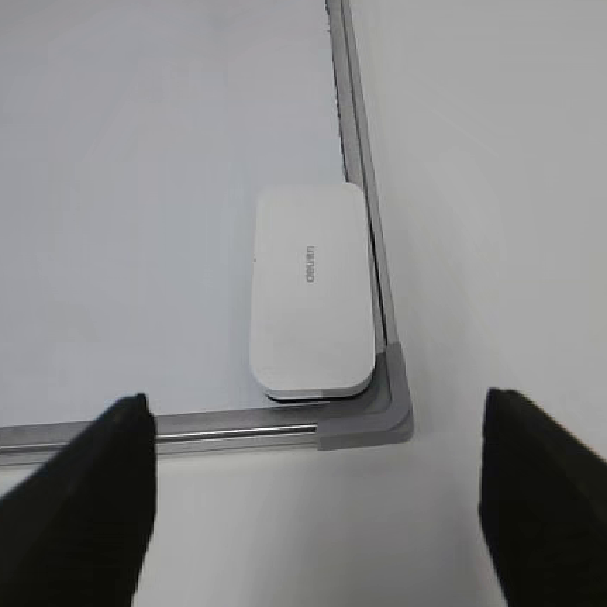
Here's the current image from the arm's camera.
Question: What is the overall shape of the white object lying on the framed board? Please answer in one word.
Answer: Rectangular

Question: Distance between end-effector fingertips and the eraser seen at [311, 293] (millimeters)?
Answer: The gap is 227 millimetres.

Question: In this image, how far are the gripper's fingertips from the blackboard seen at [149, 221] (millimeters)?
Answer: I estimate 320 millimetres.

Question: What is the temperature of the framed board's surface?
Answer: The temperature of the board's surface cannot be determined from the photo.

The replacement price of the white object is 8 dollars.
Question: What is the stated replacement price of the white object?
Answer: 8 dollars

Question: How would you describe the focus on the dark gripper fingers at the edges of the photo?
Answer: Blurry and out of focus

